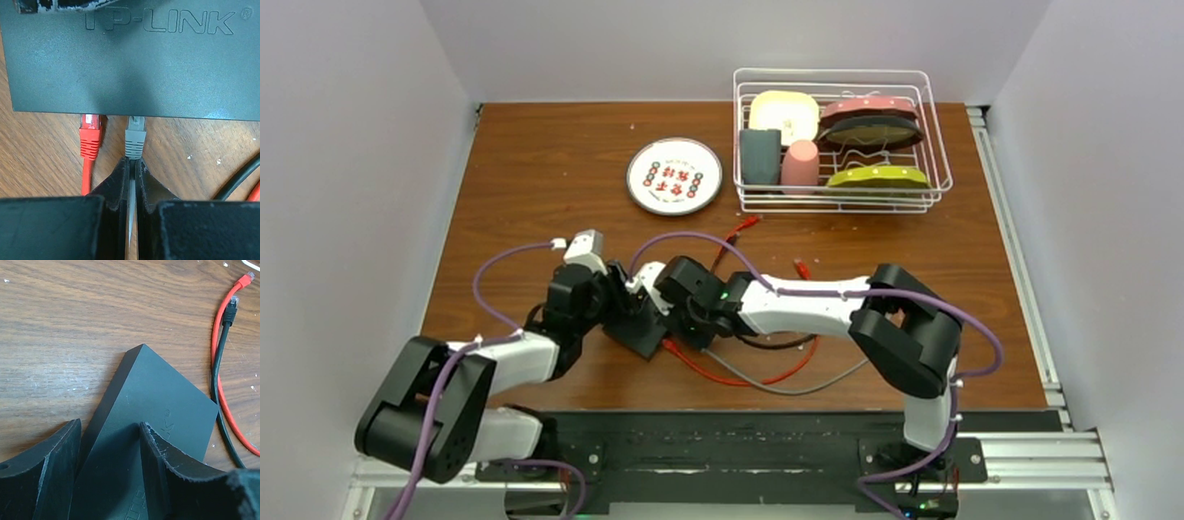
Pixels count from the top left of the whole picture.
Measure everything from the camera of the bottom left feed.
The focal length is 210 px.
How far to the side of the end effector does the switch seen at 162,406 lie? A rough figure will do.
right: 38 millimeters
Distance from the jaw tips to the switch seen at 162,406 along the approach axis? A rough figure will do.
15 millimeters
